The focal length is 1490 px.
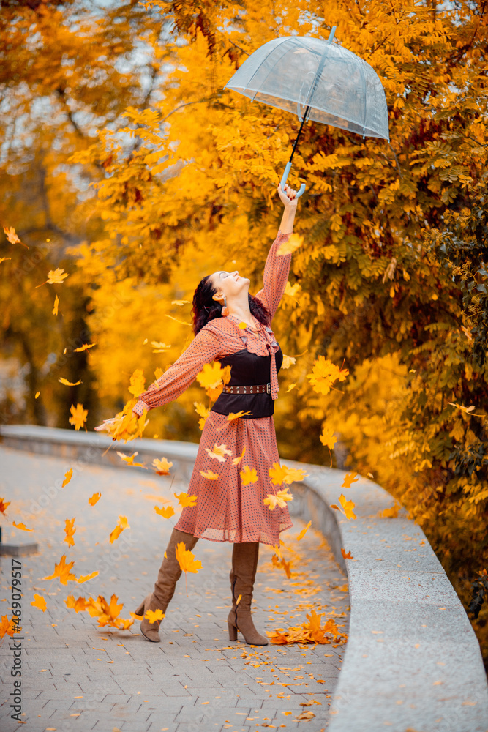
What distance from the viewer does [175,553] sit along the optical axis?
25.9ft

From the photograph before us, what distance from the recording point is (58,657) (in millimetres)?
7555

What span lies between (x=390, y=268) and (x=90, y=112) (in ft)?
39.0

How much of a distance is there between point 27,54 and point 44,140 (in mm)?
9399

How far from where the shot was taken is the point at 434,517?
11195 millimetres

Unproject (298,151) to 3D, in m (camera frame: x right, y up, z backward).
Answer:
(0.37, 1.44, -10.06)

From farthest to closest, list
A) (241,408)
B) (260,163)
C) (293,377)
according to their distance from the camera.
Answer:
(293,377), (260,163), (241,408)

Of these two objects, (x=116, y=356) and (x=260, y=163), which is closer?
(x=260, y=163)

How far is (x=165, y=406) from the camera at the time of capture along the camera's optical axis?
26969mm

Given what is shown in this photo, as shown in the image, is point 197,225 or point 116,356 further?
point 116,356

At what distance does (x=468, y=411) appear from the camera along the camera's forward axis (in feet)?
27.3

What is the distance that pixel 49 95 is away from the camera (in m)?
22.4

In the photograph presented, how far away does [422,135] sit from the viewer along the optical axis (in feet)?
32.1

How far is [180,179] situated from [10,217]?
52.1ft

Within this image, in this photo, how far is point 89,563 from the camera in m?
11.5

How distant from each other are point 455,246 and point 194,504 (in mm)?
2191

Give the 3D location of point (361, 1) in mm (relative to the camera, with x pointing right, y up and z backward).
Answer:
(758, 2342, -9609)

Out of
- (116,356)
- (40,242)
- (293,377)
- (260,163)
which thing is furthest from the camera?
(40,242)

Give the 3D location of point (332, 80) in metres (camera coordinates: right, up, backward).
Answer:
(0.47, 1.52, -7.98)

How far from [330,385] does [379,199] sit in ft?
5.07

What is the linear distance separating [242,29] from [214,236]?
6.59 ft

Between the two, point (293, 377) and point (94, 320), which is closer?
point (293, 377)

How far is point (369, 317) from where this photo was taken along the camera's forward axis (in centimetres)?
1099
